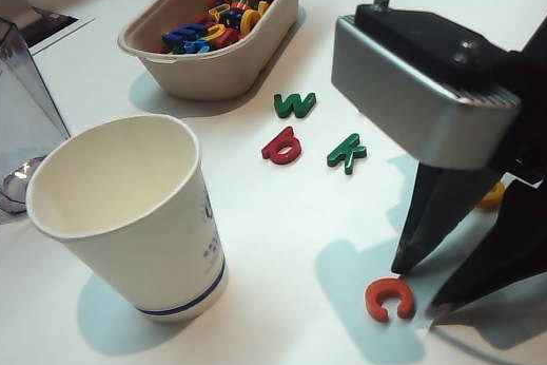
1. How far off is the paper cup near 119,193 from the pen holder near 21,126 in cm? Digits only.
9.4
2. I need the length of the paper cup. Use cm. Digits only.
9.4
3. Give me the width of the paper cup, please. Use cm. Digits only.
6.2
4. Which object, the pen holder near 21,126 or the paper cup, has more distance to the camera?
pen holder
